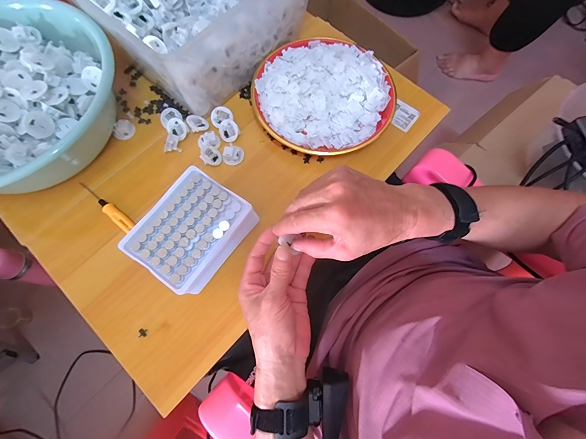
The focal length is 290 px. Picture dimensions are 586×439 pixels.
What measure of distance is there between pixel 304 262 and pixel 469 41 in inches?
50.66

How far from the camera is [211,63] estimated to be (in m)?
0.38

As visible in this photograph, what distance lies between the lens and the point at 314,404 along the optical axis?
303mm

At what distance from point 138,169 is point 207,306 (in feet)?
0.75

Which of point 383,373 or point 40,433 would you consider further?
point 40,433

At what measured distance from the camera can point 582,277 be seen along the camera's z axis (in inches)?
9.93

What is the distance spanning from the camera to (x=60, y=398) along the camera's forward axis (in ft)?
2.44

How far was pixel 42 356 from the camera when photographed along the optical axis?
2.477 ft

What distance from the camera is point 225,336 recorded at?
37.0cm

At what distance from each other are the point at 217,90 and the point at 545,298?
1.494 ft

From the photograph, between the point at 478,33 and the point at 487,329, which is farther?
the point at 478,33

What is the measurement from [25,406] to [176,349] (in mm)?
691

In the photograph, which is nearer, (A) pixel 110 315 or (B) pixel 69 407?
(A) pixel 110 315

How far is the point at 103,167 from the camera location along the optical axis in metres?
0.42

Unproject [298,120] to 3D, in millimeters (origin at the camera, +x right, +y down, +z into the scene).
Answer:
(8, -151, 437)

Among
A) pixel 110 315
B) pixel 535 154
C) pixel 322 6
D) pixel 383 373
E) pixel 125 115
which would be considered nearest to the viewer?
pixel 383 373

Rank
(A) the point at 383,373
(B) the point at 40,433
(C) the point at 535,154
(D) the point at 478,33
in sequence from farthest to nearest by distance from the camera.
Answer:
(D) the point at 478,33, (B) the point at 40,433, (C) the point at 535,154, (A) the point at 383,373

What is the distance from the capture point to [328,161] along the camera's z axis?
435 mm

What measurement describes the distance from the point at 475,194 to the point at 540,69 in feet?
4.22

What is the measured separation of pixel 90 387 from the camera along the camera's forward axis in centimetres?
79.1

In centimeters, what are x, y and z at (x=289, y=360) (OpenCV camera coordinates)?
(-0.4, 14.6, 29.8)

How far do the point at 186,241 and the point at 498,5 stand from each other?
132.9cm

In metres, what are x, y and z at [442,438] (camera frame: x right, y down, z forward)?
(0.112, 0.164, 0.215)
